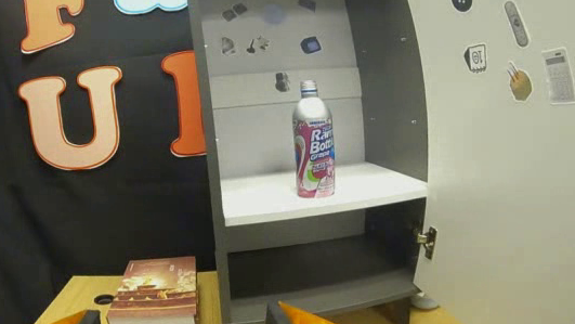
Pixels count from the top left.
pixel of the white shelf	column 308, row 206
